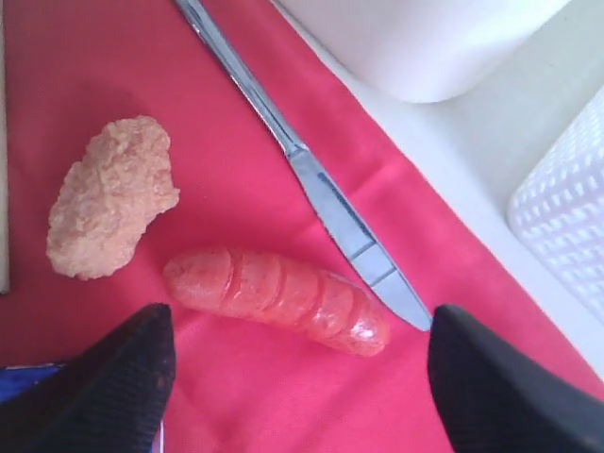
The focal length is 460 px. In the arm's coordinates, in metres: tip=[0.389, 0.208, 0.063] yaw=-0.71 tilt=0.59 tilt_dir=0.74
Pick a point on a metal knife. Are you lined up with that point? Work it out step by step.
Metal knife: pixel (321, 202)
Spot straight below the gripper: (286, 330)
Offset right in the image ≈ 0.016 m
Offset up in the image ≈ 0.057 m
Image right, in the arm's axes = (cos(yaw), sin(yaw)) = (cos(-0.71), sin(-0.71)) = (0.758, -0.652)
Image up, in the arm's axes = (-sin(yaw), cos(yaw)) = (0.652, 0.758)
Move = offset right * image right + offset up * image up = 0.016 * (0.758, -0.652) + 0.057 * (0.652, 0.758) = (0.049, 0.033) m
New position = tip + move = (0.389, 0.208) + (0.049, 0.033) = (0.438, 0.241) m
Distance to move = sqrt(0.049^2 + 0.033^2) = 0.059 m
Lined up (within 0.02 m)? 0.059 >= 0.02, so no
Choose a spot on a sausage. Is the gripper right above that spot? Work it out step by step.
Sausage: pixel (275, 295)
Spot straight below the gripper: (286, 330)
Offset right in the image ≈ -0.006 m
Offset up in the image ≈ 0.013 m
Image right, in the arm's axes = (cos(yaw), sin(yaw)) = (cos(-0.71), sin(-0.71)) = (0.758, -0.652)
Image up, in the arm's axes = (-sin(yaw), cos(yaw)) = (0.652, 0.758)
Move = offset right * image right + offset up * image up = -0.006 * (0.758, -0.652) + 0.013 * (0.652, 0.758) = (0.004, 0.014) m
New position = tip + move = (0.389, 0.208) + (0.004, 0.014) = (0.393, 0.222) m
Distance to move = sqrt(0.004^2 + 0.014^2) = 0.015 m
Lined up (within 0.02 m)? 0.015 < 0.02, so yes
